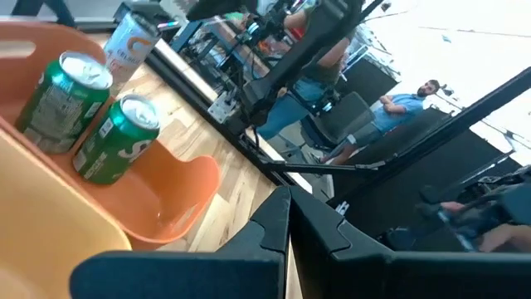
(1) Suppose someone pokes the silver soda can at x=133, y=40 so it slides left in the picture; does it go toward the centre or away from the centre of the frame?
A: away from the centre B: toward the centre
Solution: A
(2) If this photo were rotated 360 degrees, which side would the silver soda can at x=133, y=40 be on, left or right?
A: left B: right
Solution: A
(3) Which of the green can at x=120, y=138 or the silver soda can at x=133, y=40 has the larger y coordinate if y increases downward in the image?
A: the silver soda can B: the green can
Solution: B
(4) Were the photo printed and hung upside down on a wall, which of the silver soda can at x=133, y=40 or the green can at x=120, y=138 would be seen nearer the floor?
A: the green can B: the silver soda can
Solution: B
